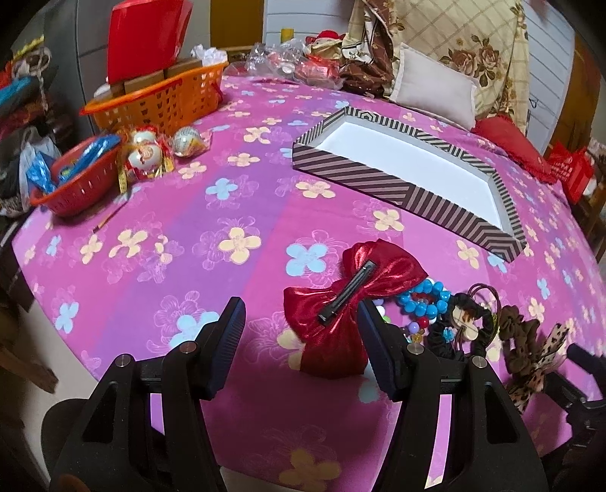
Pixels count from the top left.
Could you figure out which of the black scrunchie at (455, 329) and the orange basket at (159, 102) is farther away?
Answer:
orange basket
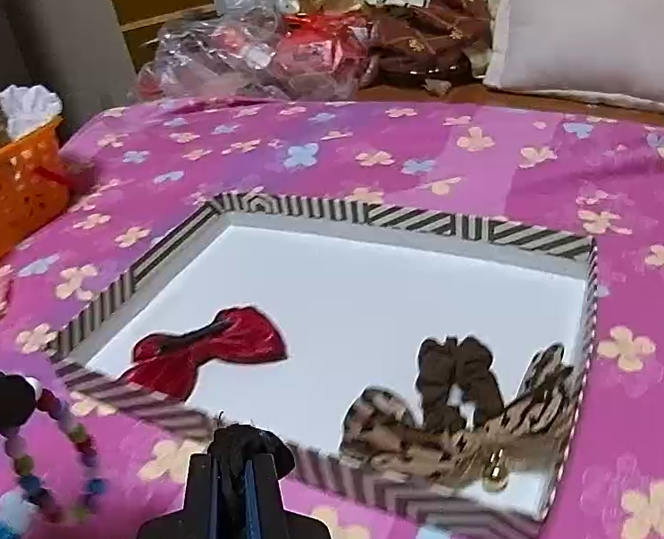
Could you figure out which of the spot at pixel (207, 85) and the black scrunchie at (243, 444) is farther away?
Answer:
spot at pixel (207, 85)
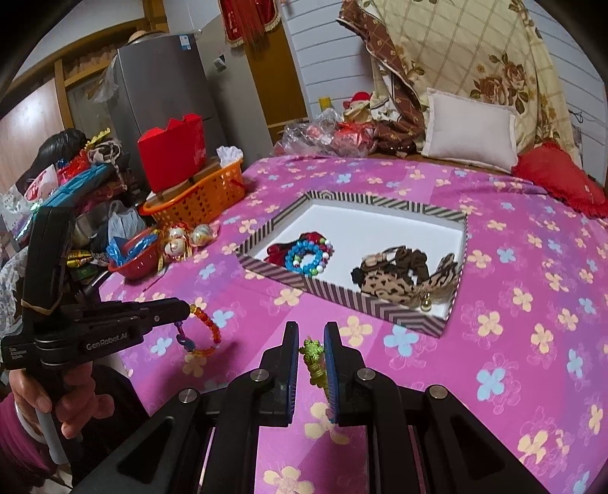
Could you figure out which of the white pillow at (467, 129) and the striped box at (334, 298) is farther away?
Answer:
white pillow
